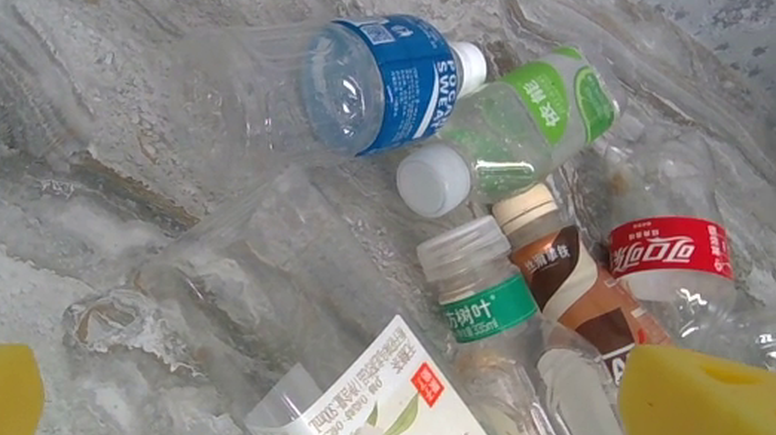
Reading this photo right to left, which comes first, the green-labelled bottle at (535, 112) or the red Coke-style bottle at (669, 248)?
[A] the green-labelled bottle [B] the red Coke-style bottle
B

Someone behind the camera is looking at the red Coke-style bottle at (669, 248). Which way should they turn their head to see the blue-labelled bottle at (382, 83), left or right?
[A] left [B] right
A

If a wiper moved rightward across the whole photo, which would it pass later, the blue-labelled bottle at (382, 83) or the green-labelled bottle at (535, 112)?
[A] the green-labelled bottle [B] the blue-labelled bottle
A

If a left-to-right scan line sweeps across the photo, does it pass the gripper after or before the green-banded bottle at (480, 300)?
[A] after [B] before
B

